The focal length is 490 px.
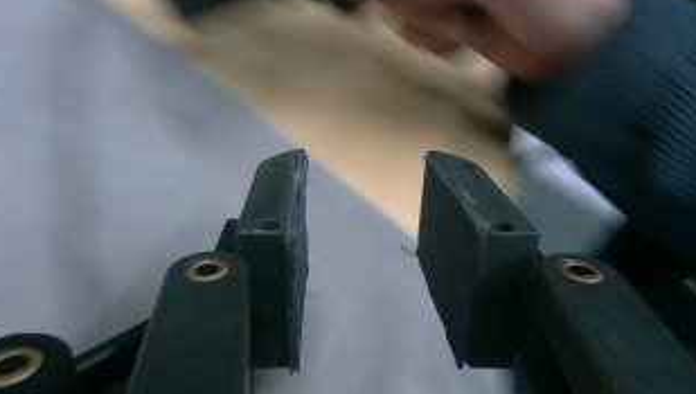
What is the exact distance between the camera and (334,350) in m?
0.173

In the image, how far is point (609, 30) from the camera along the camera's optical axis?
0.651 ft

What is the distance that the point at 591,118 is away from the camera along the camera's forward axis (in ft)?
0.705

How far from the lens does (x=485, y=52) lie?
0.219 m

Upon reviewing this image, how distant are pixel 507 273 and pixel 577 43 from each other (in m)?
0.160

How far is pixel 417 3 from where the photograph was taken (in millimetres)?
192

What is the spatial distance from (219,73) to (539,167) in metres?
0.178

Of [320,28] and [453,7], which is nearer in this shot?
[453,7]

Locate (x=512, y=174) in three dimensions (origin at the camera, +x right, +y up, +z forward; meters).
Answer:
(0.086, 0.012, 0.264)

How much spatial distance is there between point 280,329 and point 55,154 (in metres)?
0.145

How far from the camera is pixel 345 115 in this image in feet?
0.808

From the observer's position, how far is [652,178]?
22.1 cm

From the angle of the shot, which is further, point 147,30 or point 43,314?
point 147,30

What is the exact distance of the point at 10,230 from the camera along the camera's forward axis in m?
0.157

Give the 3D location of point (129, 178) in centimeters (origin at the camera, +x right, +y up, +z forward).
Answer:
(-8.4, 0.7, 18.4)

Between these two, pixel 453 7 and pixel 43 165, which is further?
pixel 453 7

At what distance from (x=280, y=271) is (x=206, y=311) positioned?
16mm

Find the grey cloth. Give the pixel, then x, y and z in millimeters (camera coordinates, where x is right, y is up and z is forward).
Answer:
[12, 158], at (-123, 14, 170)
